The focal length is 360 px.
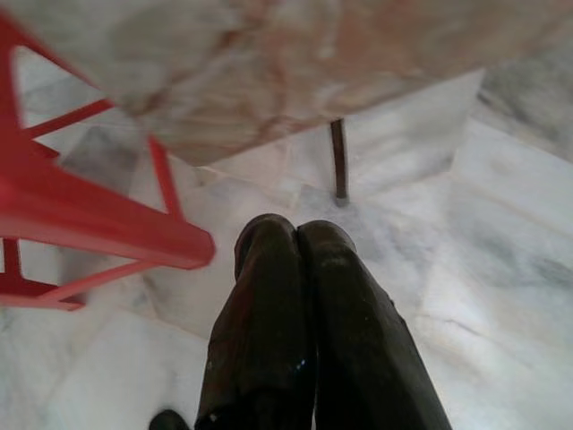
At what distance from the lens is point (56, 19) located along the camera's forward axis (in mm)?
206

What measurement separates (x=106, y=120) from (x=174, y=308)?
0.47 m

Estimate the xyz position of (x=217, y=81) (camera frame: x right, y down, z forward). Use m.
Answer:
(-0.054, -0.109, 0.300)

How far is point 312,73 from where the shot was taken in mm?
328

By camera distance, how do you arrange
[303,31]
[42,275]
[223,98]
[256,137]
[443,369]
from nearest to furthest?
[303,31] → [223,98] → [256,137] → [443,369] → [42,275]

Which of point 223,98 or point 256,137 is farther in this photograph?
point 256,137

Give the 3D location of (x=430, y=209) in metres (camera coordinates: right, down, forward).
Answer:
(0.272, -0.003, 0.649)

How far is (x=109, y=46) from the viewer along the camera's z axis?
23.4cm

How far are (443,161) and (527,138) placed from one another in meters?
0.16

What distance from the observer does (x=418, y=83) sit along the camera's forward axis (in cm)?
40.6

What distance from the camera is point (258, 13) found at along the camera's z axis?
0.800 ft

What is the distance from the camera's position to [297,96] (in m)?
0.36

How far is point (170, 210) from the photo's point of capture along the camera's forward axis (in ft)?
1.98

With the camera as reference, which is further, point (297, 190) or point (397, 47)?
point (297, 190)

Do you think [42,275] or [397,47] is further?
[42,275]

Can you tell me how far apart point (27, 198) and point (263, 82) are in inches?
9.51

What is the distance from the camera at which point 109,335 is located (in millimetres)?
697

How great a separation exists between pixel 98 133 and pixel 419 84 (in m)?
0.72

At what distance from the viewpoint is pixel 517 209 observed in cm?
62.6

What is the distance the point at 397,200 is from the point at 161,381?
55.3cm

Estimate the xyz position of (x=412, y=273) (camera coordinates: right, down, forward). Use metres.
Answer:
(0.233, 0.112, 0.633)

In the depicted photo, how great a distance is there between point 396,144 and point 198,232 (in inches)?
16.08

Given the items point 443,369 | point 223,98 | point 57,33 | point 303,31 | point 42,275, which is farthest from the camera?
point 42,275
